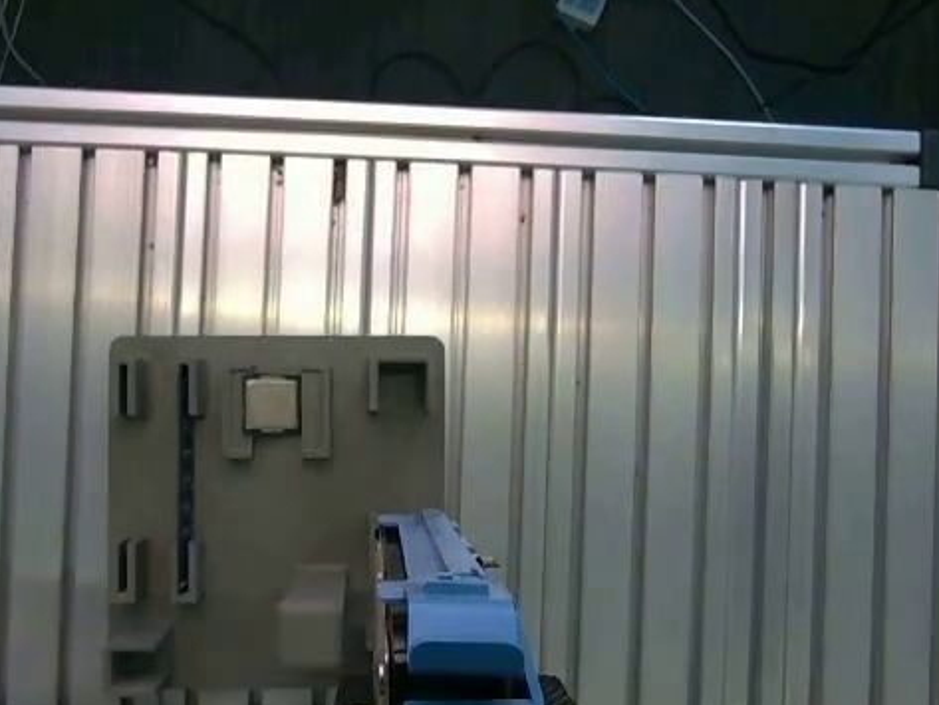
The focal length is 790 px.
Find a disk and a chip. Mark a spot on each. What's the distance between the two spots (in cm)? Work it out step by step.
Disk: pixel (447, 616), depth ≈ 12.1 cm
Chip: pixel (272, 404), depth ≈ 47.9 cm
Gap across the image ≈ 8.9 cm
Depth gap = 47.9 - 12.1 = 35.8 cm
Distance = √(gap across the image² + depth gap²) = √(8.9² + 35.8²) = 36.9 cm
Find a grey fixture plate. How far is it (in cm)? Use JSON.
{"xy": [280, 497], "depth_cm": 48.7}
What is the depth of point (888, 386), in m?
0.51
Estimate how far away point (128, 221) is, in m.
0.50
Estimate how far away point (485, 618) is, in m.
0.12
